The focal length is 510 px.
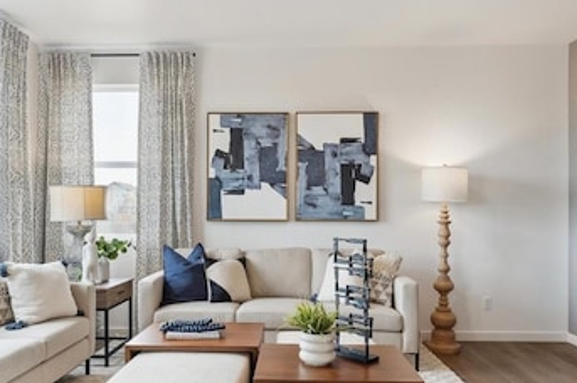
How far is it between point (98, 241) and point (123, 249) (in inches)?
8.5

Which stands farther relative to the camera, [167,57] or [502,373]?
[167,57]

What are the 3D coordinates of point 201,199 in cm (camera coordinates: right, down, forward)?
(-81, 8, 475)

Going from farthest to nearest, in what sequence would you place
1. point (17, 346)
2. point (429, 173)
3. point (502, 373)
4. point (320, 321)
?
point (429, 173)
point (502, 373)
point (17, 346)
point (320, 321)

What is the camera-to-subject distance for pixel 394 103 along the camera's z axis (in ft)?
15.5

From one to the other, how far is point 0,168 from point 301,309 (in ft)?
9.56

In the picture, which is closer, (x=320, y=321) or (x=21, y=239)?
(x=320, y=321)

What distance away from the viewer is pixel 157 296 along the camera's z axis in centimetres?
389

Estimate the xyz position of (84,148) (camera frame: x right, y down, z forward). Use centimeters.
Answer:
(-186, -38, 472)

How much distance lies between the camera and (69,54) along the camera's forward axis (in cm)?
479

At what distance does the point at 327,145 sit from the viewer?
468 cm

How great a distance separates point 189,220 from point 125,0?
6.10 ft

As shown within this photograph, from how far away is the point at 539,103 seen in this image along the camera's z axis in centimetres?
469

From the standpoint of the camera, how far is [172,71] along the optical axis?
4.72 metres

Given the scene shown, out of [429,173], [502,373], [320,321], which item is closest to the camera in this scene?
[320,321]

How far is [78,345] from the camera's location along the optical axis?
3.40 metres

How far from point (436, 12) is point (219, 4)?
1639 mm

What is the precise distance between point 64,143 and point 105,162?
1.25 feet

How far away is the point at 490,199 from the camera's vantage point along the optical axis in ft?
15.3

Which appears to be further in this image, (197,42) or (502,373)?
(197,42)

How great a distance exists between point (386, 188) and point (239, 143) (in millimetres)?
1403

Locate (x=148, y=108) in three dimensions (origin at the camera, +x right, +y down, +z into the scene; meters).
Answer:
(-1.27, -0.75, 4.72)

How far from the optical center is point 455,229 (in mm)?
4648
